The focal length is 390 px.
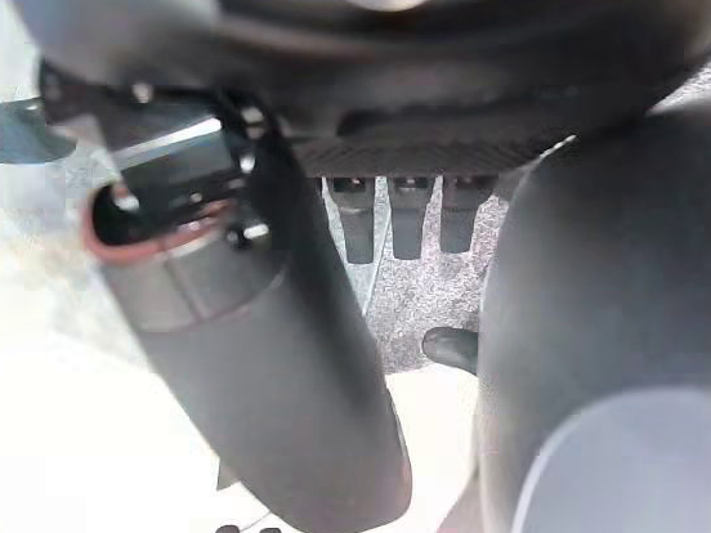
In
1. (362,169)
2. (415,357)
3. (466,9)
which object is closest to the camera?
(466,9)

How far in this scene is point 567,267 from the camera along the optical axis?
9.1 cm

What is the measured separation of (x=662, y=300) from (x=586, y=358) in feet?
0.126

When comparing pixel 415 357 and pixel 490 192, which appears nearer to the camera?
pixel 490 192

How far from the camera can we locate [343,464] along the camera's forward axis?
0.276 feet

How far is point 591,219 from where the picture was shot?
0.092m

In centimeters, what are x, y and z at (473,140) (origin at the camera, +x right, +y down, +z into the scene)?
(2.0, -2.2, 6.8)

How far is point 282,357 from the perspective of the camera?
0.205ft

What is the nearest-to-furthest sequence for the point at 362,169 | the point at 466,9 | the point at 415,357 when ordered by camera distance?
the point at 466,9 < the point at 362,169 < the point at 415,357

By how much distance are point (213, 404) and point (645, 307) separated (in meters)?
0.089

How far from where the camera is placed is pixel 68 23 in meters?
0.047

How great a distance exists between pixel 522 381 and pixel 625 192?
0.068 metres

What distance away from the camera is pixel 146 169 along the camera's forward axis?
5.5cm

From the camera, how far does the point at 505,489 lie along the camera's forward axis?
134 mm

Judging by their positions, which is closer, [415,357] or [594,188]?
[594,188]

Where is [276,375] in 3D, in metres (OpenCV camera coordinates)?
(-0.013, 0.018, 0.064)

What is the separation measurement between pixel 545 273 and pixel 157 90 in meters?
0.087

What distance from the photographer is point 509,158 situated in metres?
0.073

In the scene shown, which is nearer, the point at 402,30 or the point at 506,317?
the point at 402,30

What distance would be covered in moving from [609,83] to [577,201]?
1.90 inches

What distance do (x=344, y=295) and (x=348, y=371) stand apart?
1.4cm

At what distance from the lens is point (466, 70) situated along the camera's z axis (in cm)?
5.1

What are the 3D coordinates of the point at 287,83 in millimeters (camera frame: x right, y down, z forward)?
(-9, -24, 53)
